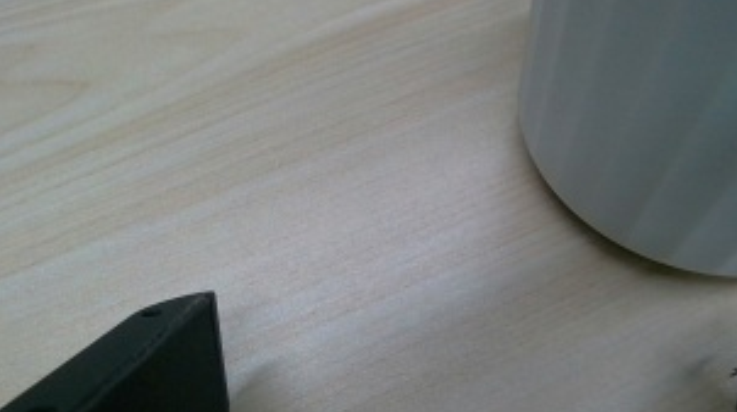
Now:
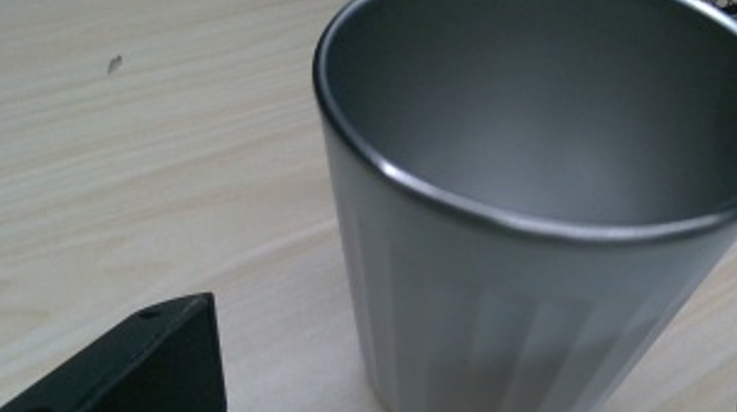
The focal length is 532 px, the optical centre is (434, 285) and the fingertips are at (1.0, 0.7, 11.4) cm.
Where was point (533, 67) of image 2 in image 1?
out of view
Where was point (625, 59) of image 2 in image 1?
out of view
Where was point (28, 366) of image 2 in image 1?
[67, 146]
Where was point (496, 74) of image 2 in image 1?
out of view
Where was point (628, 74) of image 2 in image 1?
out of view
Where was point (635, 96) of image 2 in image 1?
out of view
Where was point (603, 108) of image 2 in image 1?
out of view
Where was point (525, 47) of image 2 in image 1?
out of view
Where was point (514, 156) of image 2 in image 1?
out of view
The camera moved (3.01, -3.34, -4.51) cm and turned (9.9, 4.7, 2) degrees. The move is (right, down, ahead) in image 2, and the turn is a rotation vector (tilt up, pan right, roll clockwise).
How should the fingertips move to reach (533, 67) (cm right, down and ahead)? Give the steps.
In image 1: out of view, so can't triangulate
Depth ≈ 12.9 cm
Right of the camera = (x - centre x) × depth / focal length = (533 - 434) × 12.9 / 532 = 2.4 cm
Down from the camera = (y - centre y) × depth / focal length = (67 - 285) × 12.9 / 532 = -5.3 cm
From the fingertips = (right, down, depth) - fingertips = (2.4, -5.3, 12.9) - (1.0, 0.7, 11.4) = (1.4, -6.0, 1.5) cm
Between the fingers? no
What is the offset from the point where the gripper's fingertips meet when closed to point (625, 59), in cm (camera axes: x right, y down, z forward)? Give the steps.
In image 1: out of view, so can't triangulate
Depth ≈ 12.0 cm
Right of the camera = (x - centre x) × depth / focal length = (625 - 434) × 12.0 / 532 = 4.3 cm
Down from the camera = (y - centre y) × depth / focal length = (59 - 285) × 12.0 / 532 = -5.1 cm
From the fingertips = (right, down, depth) - fingertips = (4.3, -5.1, 12.0) - (1.0, 0.7, 11.4) = (3.3, -5.8, 0.6) cm
Between the fingers? no
